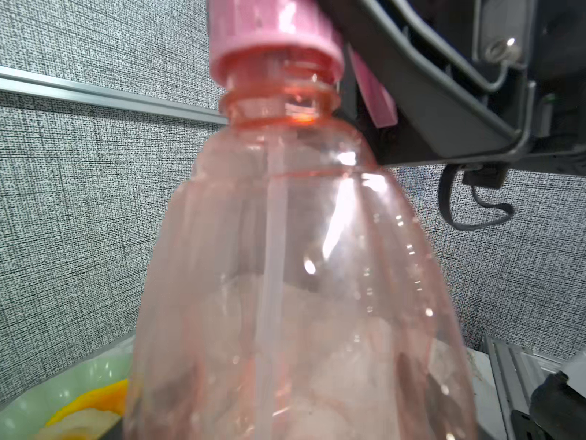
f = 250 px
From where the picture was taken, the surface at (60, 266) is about 0.440 metres away.
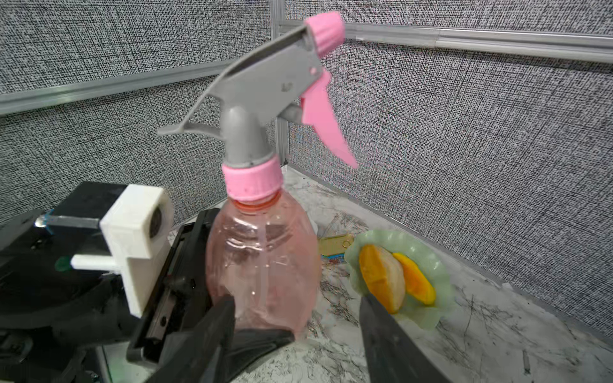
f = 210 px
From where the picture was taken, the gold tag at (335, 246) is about 0.558 metres away.
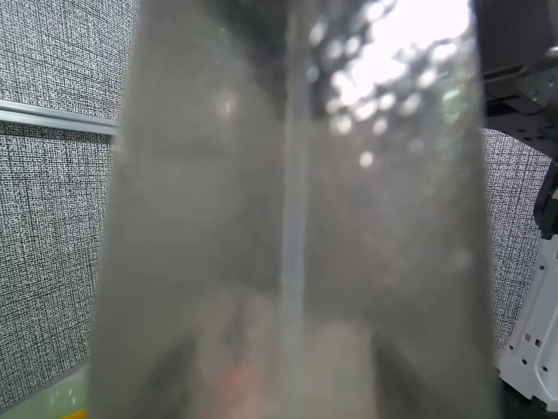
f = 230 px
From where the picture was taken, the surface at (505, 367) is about 0.302 metres away.
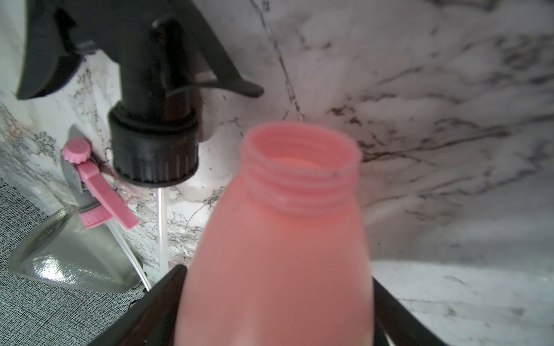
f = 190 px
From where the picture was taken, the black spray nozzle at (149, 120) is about 0.065 metres away.
